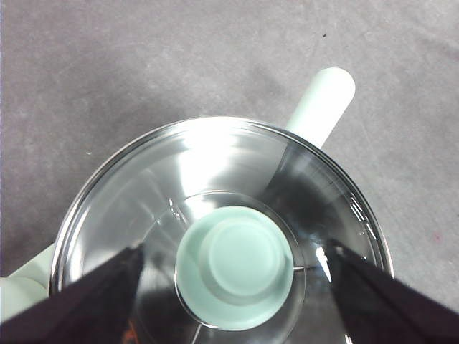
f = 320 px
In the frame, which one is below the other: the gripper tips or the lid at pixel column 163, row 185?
the gripper tips
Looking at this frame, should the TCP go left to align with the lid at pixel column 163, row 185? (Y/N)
Y
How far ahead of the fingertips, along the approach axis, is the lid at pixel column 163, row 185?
0.059 meters
